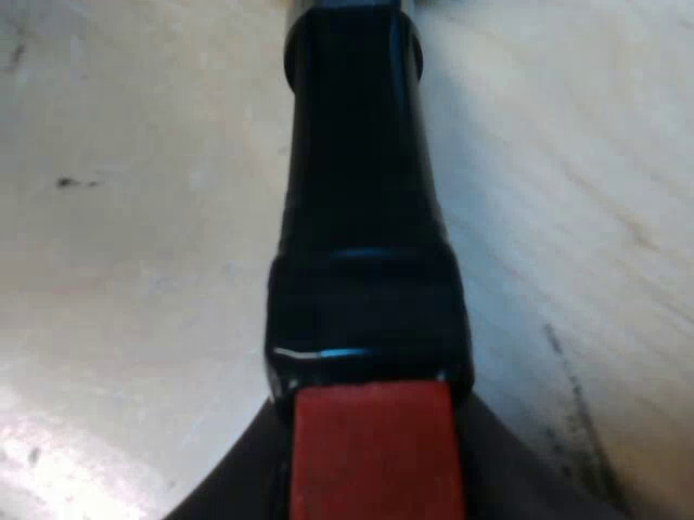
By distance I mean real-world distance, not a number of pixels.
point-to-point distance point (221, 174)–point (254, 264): 2.4 cm
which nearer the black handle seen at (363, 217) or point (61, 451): the black handle seen at (363, 217)
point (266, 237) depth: 15.2 cm
